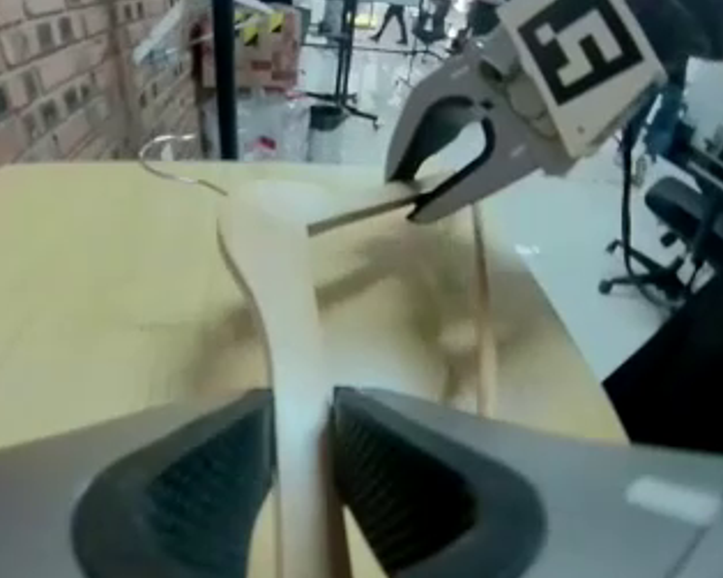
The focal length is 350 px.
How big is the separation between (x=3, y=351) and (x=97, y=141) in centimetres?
58.0

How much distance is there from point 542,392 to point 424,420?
0.556 feet

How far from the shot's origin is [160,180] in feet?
1.018

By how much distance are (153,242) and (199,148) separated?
1.349 metres

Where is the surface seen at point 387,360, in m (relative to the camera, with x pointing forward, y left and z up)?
(0.226, -0.017, -0.045)

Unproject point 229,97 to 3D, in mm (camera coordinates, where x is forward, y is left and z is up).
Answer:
(652, 284, 420)

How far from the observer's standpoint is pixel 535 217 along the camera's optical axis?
189.4 cm

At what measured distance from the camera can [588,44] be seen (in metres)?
0.137

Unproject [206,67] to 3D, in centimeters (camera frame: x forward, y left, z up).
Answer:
(110.0, 59.4, 87.0)

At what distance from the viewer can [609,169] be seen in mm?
2632

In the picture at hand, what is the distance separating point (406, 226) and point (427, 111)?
11.5 centimetres

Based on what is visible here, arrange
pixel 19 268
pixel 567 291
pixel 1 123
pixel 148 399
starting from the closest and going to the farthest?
1. pixel 148 399
2. pixel 19 268
3. pixel 1 123
4. pixel 567 291

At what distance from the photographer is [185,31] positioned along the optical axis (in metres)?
0.907

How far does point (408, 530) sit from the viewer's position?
0.296 feet

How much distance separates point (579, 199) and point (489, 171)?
240.8 cm

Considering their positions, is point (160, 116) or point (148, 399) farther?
point (160, 116)

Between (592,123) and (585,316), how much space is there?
1559 millimetres

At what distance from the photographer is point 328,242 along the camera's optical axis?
29.1 cm

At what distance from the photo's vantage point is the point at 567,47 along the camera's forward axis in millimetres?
144

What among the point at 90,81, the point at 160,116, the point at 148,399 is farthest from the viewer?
the point at 160,116

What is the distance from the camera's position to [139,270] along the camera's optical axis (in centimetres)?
23.1

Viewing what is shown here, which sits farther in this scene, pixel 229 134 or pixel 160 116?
pixel 160 116

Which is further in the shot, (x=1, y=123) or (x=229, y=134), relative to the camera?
(x=229, y=134)
